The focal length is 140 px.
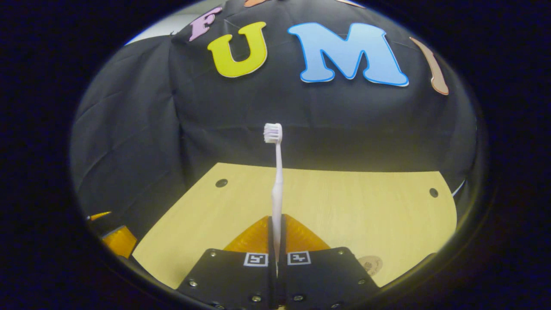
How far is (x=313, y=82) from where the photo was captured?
0.41 meters

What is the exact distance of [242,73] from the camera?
461 millimetres

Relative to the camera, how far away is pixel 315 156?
618mm

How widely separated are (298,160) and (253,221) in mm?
397

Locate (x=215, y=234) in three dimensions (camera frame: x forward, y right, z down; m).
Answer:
(0.364, -0.176, 0.227)

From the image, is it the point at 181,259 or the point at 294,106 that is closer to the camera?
the point at 181,259

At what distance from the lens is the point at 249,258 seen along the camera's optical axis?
6.6 centimetres

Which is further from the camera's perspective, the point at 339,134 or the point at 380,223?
the point at 339,134

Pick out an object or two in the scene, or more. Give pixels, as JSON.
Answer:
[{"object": "white toothbrush", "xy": [277, 172]}]

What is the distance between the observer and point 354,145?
0.50 metres

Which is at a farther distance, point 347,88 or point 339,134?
point 339,134

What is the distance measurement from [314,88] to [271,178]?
433 millimetres

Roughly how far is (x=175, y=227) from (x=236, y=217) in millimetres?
262

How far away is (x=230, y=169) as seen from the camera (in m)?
0.71

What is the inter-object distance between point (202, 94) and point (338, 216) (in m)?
0.83

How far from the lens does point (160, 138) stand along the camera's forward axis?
61.1cm

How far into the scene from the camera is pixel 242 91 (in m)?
0.53

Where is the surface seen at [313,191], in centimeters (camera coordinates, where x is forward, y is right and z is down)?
(47.9, 14.4, 9.0)
